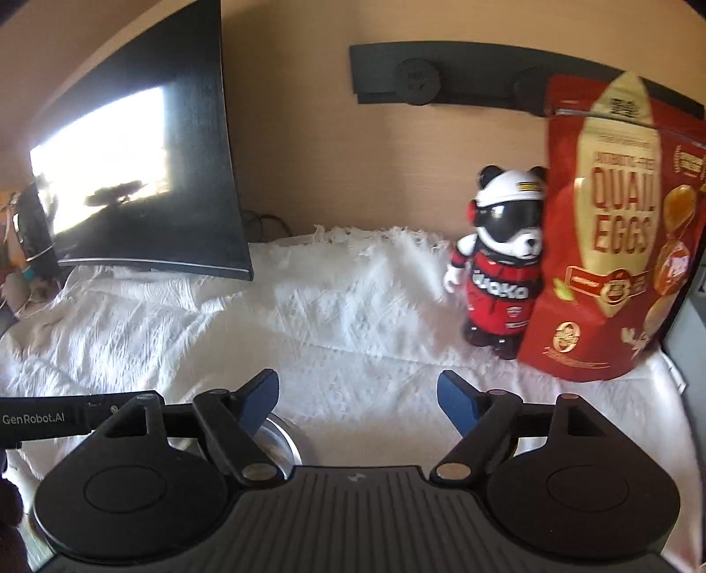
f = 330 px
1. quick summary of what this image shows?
A black gripper faces a surface covered in white cloth, with a dark screen on the left and a bear figurine next to a red quail eggs pouch on the right.
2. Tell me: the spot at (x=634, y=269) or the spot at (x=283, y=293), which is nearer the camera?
The spot at (x=634, y=269)
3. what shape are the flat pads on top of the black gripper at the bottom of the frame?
Round, like flat discs
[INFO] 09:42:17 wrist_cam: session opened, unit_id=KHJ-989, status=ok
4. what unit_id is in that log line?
KHJ-989
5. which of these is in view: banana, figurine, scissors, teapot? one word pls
Figurine
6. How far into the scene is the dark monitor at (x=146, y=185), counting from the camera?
Around 43.2 cm
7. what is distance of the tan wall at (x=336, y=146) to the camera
Around 43.8 cm
